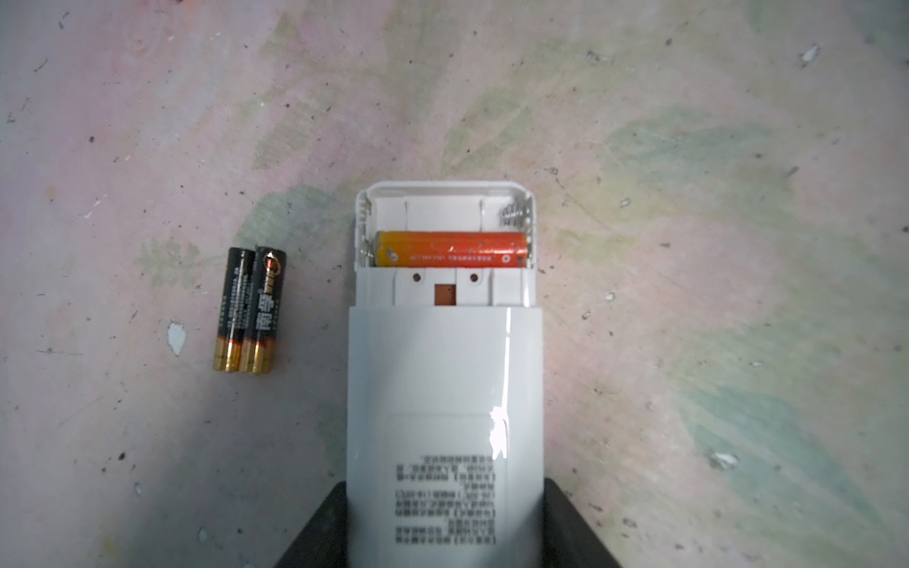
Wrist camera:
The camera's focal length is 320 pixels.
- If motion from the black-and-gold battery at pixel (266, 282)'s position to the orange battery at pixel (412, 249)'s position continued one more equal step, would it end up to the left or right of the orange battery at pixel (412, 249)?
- Right
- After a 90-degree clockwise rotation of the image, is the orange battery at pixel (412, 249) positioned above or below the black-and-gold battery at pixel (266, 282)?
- Below
